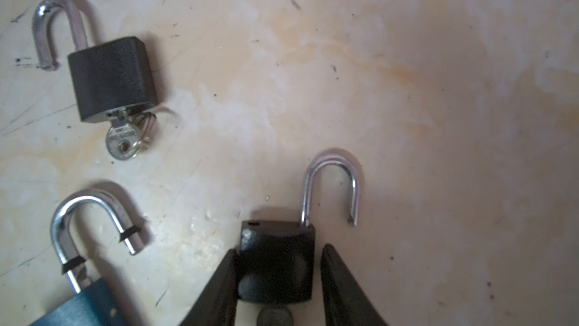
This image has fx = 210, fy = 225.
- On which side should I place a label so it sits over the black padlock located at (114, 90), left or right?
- left
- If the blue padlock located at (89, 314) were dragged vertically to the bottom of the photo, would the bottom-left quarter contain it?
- yes
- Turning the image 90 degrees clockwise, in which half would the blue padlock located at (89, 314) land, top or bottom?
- top
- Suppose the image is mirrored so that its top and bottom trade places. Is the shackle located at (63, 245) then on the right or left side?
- left
